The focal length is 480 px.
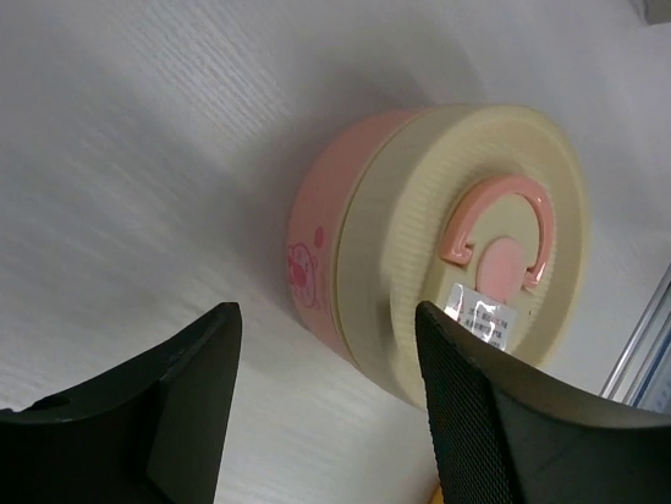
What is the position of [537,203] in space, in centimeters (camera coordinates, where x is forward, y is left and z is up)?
(17.7, -7.4, 1.8)

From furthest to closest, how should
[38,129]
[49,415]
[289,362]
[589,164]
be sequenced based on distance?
[589,164], [289,362], [38,129], [49,415]

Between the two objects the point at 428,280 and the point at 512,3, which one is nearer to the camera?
the point at 428,280

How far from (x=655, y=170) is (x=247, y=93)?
0.343 meters

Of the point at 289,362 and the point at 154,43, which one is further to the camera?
the point at 289,362

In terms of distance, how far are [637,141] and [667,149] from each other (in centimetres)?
5.3

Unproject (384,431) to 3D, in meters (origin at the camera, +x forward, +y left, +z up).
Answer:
(0.257, -0.026, -0.096)

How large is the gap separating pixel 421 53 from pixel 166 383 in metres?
0.185

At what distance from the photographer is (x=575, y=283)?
207 mm

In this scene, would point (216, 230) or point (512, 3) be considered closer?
point (216, 230)

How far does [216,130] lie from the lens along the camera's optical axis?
0.554 ft

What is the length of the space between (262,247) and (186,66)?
0.071 m

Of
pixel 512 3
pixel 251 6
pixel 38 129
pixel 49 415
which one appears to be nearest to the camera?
pixel 49 415

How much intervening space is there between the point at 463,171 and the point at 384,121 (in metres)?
0.038

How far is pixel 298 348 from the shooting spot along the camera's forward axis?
0.212 m

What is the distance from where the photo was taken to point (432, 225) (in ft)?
0.515

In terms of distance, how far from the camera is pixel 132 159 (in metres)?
0.155

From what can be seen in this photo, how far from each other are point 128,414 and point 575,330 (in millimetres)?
354

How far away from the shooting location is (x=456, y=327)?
0.120m

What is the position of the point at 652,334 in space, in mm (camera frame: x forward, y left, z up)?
(437, -287, -75)

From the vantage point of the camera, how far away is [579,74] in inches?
11.29

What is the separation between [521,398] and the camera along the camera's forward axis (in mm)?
77

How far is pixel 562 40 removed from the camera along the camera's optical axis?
0.886 ft
